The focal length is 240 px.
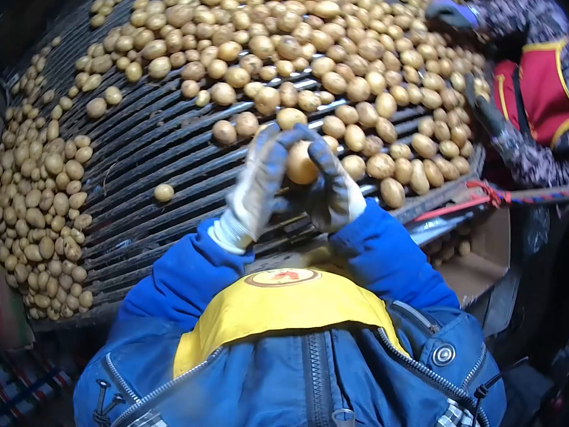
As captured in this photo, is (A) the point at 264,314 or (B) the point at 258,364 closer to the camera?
(B) the point at 258,364

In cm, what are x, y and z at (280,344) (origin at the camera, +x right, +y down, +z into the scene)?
(-0.1, 9.5, 15.8)

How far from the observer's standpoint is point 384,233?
1.008 feet

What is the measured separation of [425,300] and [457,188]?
31.1cm

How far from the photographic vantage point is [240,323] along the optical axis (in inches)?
6.50

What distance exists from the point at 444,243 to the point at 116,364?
0.887 meters

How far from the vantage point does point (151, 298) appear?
268mm

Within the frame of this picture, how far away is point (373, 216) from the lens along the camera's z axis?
307 millimetres

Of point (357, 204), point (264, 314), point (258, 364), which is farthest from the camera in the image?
point (357, 204)

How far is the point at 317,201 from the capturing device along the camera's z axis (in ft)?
1.118

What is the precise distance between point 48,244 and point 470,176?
3.511ft

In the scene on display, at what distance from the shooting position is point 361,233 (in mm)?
304

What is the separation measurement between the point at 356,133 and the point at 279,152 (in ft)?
0.766

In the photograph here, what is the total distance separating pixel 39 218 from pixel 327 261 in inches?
27.99

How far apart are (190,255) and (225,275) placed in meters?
0.049

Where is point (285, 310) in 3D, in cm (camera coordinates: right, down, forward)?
(0.2, 7.5, 17.8)

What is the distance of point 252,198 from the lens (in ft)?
0.855

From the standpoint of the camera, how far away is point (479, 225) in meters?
0.640

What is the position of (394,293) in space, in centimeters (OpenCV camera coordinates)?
(15.2, 10.6, 29.3)

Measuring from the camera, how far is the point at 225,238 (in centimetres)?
27.9

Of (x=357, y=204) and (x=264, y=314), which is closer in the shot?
(x=264, y=314)

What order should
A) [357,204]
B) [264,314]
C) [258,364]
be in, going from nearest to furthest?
[258,364] < [264,314] < [357,204]
